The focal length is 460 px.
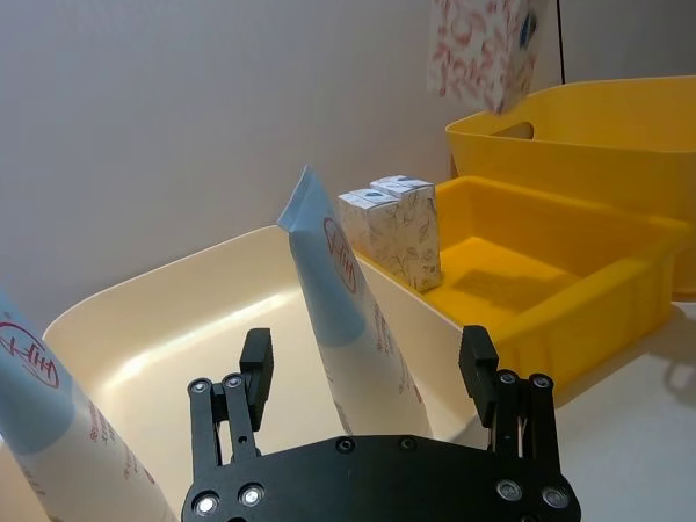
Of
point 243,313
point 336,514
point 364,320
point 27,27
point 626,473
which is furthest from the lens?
point 243,313

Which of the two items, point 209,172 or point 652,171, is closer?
point 652,171

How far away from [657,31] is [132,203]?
682mm

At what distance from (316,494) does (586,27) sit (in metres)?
0.63

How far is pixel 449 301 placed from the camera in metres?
0.41

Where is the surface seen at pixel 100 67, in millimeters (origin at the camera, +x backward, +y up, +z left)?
(-381, 163, 209)

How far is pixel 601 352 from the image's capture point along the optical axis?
11.45 inches

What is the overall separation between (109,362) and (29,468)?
0.822 ft

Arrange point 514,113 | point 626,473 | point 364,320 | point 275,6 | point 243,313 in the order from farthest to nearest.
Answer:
point 514,113
point 243,313
point 275,6
point 626,473
point 364,320

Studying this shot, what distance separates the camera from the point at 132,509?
0.22m

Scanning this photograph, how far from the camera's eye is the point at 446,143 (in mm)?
528

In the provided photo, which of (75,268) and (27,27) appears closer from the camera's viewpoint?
(27,27)

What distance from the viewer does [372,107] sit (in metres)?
0.48

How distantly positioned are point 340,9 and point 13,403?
0.41 meters

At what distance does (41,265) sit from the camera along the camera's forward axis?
41.0 centimetres

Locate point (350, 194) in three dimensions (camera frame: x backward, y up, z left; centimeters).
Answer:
(-41.6, 6.1, -0.3)

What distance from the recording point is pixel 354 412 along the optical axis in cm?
22.2

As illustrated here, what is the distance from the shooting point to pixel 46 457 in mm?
193

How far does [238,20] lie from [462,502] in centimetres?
42.7

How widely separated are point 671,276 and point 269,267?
349 millimetres

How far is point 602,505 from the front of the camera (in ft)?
0.72

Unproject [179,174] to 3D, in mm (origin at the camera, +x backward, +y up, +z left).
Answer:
(-432, 82, 160)

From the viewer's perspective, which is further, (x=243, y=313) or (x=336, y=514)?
(x=243, y=313)
